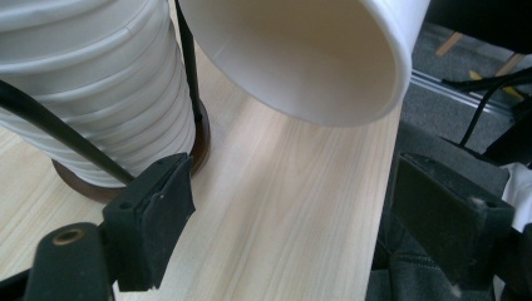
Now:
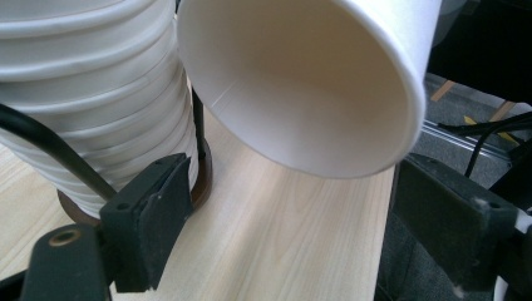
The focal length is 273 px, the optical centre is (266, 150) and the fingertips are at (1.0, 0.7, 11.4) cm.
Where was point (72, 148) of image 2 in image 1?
[54, 114]
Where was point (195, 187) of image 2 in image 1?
[193, 151]
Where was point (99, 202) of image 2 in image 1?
[94, 169]
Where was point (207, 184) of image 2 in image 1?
[206, 148]
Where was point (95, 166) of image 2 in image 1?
[83, 131]
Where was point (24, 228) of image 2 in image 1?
[23, 196]
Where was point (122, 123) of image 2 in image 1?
[106, 83]
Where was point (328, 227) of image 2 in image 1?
[329, 189]
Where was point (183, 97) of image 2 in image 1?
[173, 52]
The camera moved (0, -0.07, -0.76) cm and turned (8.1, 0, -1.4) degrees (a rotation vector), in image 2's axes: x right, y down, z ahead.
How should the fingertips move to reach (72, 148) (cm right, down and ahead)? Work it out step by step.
Match in image 1: (54, 114)
Lens distortion: small
Corrected for the turn = (54, 114) rotated by (-8.1, 0, 1.4) degrees = (57, 148)
Disparity in x = 57 - 72 = -15 px
Pixels from centre = 57 - 266 = -209 px
Depth = (focal length * move right - pixels from centre * move ahead) / disparity = (273 * 0 - (-209) * (-0.76)) / (-15) = (0 - 158.84) / (-15) = -158.84 / (-15) = 10.6 cm
Right of the camera = (x - centre x) * depth / focal length = (72 - 266) * 10.6 / 273 = -7.5 cm
Down from the camera = (y - centre y) * depth / focal length = (148 - 150) * 10.6 / 273 = -0.1 cm
From the fingertips = (right, down, depth) - fingertips = (-7.5, -0.1, 10.6) - (1.0, 0.7, 11.4) = (-8.5, -0.8, -0.8) cm
Between the fingers? no
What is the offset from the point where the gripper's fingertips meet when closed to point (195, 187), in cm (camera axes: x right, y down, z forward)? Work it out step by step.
Match in image 1: (193, 151)
Lens distortion: small
Corrected for the turn = (193, 151) rotated by (-8.1, 0, 1.4) degrees = (192, 188)
Disparity in x = 192 - 195 = -3 px, too small to triangulate
Depth: about 20.4 cm
Right of the camera = (x - centre x) * depth / focal length = (195 - 266) * 20.4 / 273 = -5.3 cm
Down from the camera = (y - centre y) * depth / focal length = (187 - 150) * 20.4 / 273 = 2.8 cm
From the fingertips = (right, down, depth) - fingertips = (-5.3, 2.8, 20.4) - (1.0, 0.7, 11.4) = (-6.3, 2.1, 9.0) cm
Between the fingers? no
